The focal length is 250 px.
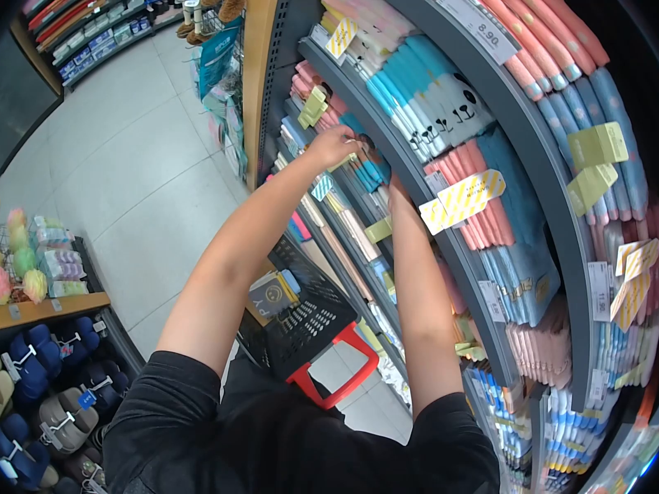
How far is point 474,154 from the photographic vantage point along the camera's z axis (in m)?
0.296

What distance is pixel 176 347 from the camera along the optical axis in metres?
0.190

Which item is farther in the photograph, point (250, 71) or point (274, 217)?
point (250, 71)

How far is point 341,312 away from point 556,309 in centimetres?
77.2

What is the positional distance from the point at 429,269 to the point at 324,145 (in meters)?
0.273

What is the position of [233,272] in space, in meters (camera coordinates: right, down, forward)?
(-0.111, 0.029, 0.277)

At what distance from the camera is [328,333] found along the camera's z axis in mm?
888

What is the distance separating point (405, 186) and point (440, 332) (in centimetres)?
24.7

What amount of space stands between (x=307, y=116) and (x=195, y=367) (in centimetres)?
56.4

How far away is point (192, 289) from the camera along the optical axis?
23.8 centimetres

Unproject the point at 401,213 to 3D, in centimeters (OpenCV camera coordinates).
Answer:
(13.1, -6.1, 44.8)

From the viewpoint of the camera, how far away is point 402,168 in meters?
0.400

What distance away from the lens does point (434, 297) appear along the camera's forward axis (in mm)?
365

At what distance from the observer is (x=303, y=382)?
719 mm

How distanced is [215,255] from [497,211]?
15.15 inches

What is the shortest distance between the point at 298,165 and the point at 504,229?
328mm

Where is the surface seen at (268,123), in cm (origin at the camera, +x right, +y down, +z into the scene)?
(-19.6, -40.0, 73.5)

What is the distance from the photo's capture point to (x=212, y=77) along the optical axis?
1.541ft

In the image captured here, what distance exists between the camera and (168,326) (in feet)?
0.690

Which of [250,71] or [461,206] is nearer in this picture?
[461,206]
